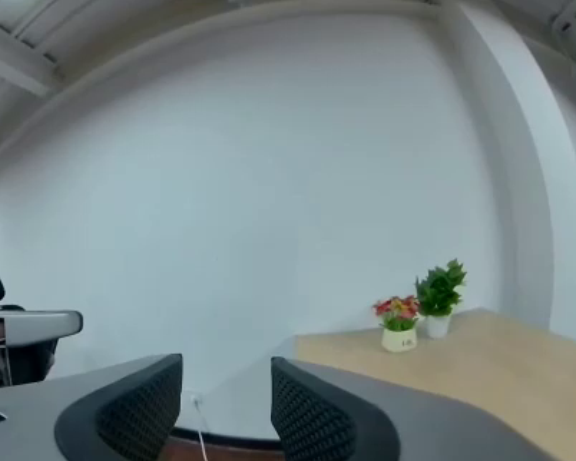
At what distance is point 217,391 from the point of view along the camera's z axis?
133.9cm

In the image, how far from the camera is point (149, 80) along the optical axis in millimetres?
1545

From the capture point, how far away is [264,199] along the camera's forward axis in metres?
1.482

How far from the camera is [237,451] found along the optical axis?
1.248 metres

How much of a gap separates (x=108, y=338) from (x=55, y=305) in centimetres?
86.1

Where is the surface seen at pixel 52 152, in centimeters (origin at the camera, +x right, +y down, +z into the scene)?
(-254.6, -99.9, 146.1)

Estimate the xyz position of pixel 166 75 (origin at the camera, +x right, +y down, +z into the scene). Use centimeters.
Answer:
(-99.4, -146.4, 155.2)

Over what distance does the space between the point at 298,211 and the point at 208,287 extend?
2.698ft

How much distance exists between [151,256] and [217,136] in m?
1.063

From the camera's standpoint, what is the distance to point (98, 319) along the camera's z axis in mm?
1358

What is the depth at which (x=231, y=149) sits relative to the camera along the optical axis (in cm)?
150.7

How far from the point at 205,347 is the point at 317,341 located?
80.7cm

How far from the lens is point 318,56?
1600mm

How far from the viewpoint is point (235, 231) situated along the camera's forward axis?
1.458m

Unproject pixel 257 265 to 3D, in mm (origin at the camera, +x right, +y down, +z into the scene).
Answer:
(-203, 237, 1444)

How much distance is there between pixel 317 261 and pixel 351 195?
498 millimetres

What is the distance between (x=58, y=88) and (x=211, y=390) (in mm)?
3646

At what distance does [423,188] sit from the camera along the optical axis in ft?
4.993
